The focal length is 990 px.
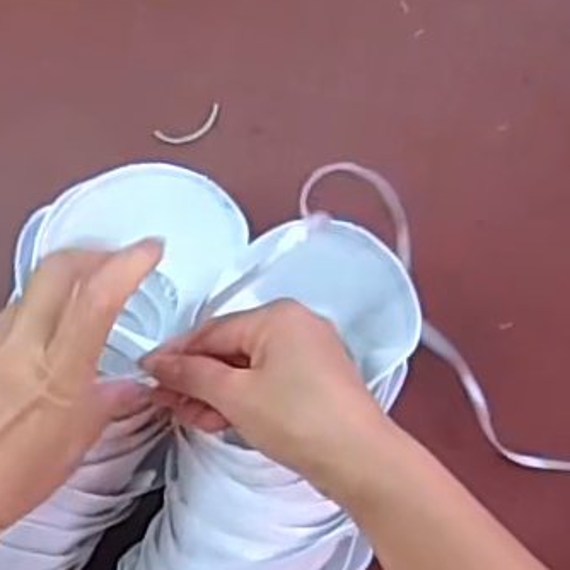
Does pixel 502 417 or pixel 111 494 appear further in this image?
pixel 502 417

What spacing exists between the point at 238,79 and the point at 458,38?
159 millimetres

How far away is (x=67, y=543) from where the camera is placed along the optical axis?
57.1 centimetres

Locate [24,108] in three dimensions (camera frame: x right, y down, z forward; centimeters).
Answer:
(-17.5, -11.9, 70.5)

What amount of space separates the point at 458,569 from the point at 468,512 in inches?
0.97

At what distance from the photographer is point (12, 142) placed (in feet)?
2.300

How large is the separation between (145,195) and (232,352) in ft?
0.474

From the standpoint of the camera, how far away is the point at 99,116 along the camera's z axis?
70.2cm

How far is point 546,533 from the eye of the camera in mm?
648

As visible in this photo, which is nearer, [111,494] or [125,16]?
[111,494]

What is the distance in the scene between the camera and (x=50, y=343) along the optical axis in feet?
1.470

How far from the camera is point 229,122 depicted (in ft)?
2.264

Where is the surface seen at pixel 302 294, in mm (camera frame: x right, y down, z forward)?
(11, 6, 563)

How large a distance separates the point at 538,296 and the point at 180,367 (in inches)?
11.25

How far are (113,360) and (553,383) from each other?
0.292m

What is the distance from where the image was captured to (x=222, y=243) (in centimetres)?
59.7

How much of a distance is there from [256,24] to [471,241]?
0.210 meters

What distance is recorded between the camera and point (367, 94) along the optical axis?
0.693 metres

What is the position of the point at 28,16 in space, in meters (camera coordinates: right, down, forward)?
(-0.173, -0.183, 0.711)

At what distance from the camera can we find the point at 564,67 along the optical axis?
27.55 inches
